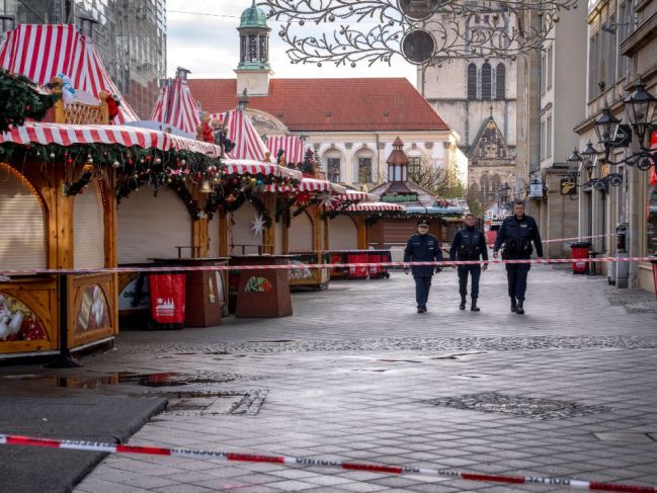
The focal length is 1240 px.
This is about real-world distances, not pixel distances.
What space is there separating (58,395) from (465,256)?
11888mm

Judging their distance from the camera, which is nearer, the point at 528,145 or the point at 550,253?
the point at 550,253

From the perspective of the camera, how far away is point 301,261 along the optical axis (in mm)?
31453

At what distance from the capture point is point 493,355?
13.0m

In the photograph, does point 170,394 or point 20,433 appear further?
point 170,394

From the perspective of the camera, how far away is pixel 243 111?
30.6m

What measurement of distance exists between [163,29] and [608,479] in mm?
51821

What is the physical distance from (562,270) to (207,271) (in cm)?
2474

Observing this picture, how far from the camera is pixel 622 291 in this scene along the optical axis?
25.9m

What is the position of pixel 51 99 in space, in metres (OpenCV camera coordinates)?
(-2.12, -1.12, 9.46)

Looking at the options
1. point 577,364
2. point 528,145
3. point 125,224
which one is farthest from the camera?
point 528,145

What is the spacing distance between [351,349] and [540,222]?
146 feet

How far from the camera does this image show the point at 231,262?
66.0 feet

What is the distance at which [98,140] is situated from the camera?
13.1 meters

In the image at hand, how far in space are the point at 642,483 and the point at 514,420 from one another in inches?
83.6

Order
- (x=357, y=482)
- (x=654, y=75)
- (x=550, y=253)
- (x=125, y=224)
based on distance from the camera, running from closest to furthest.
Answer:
(x=357, y=482), (x=125, y=224), (x=654, y=75), (x=550, y=253)

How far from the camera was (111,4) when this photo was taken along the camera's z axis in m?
45.8

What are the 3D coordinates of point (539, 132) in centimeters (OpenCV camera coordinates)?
(994, -540, 5832)

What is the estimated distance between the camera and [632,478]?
21.7 ft

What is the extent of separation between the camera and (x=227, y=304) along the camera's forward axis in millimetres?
20656

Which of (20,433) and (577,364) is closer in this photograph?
(20,433)

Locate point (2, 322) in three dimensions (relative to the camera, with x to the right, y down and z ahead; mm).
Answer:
(-3376, 786, 12795)

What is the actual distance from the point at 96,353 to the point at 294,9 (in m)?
4.58
